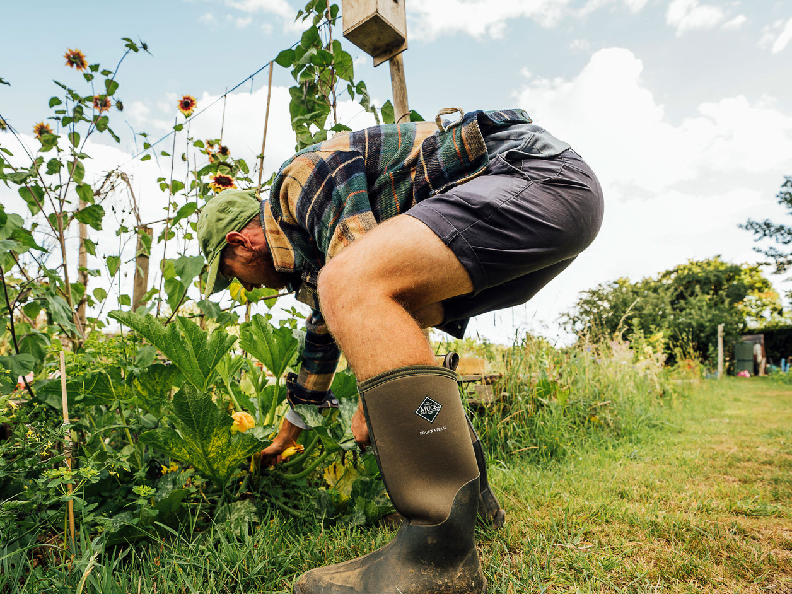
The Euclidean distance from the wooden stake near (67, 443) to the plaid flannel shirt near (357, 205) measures 26.5 inches.
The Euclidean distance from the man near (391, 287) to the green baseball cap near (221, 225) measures 23.0 inches.
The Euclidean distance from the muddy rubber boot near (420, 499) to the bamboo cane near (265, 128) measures 50.8 inches.
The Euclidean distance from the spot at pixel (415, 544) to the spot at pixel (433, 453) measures 5.6 inches.
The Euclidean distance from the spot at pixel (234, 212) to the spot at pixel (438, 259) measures 23.2 inches.
